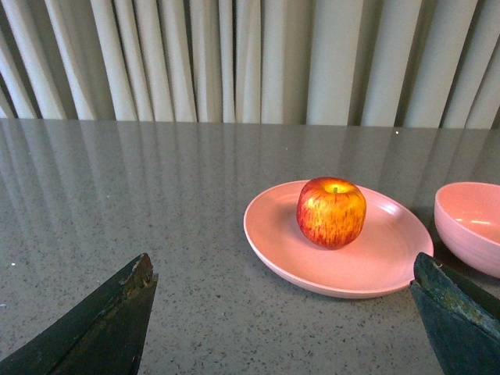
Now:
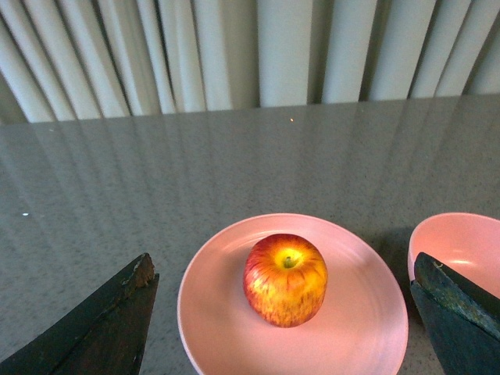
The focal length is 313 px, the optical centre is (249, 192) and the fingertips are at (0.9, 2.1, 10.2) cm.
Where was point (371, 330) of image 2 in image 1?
[401, 260]
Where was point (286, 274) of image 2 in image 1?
[334, 194]
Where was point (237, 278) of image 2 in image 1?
[287, 221]
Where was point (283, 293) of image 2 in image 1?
[332, 205]
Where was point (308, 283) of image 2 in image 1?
[351, 201]
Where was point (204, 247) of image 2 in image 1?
[262, 194]
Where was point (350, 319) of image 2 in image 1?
[383, 252]
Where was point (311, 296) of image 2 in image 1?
[353, 213]
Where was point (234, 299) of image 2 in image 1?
[286, 232]
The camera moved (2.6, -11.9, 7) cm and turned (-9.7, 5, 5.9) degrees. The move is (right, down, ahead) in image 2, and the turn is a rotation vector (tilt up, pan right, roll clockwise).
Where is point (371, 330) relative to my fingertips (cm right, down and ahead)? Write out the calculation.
Match in image 1: (401, 260)
Lens distortion: small
Without the rotation = (401, 260) rotated by (9.7, -5, -5.9) degrees = (369, 191)
Parallax in y = 191 - 330 = -139 px
Pixels from centre = 191 - 192 = -1 px
Depth = (focal length * move down - pixels from centre * move ahead) / parallax = (313 * (-11.9) - (-1) * 7) / (-139) = (-3724.7 - (-7)) / (-139) = -3717.7 / (-139) = 26.7 cm
Right of the camera ~ 10.5 cm
Down from the camera ~ 12.0 cm
Offset = (right, down, depth) - fingertips = (10.5, 12.0, 26.7) - (0.9, 2.1, 10.2) = (9.6, 9.9, 16.5) cm
Between the fingers? no
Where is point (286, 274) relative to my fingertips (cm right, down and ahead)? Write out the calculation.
Match in image 1: (334, 194)
Lens distortion: small
Without the rotation = (334, 194) rotated by (9.7, -5, -5.9) degrees = (303, 134)
Parallax in y = 134 - 274 = -140 px
Pixels from centre = 134 - 192 = -58 px
Depth = (focal length * move down - pixels from centre * move ahead) / parallax = (313 * (-11.9) - (-58) * 7) / (-140) = (-3724.7 - (-406)) / (-140) = -3318.7 / (-140) = 23.7 cm
Right of the camera = (x - centre x) * depth / focal length = (286 - 249) * 23.7 / 313 = 2.8 cm
Down from the camera = (y - centre y) * depth / focal length = (274 - 192) * 23.7 / 313 = 6.2 cm
Offset = (right, down, depth) - fingertips = (2.8, 6.2, 23.7) - (0.9, 2.1, 10.2) = (1.9, 4.1, 13.5) cm
Between the fingers? no
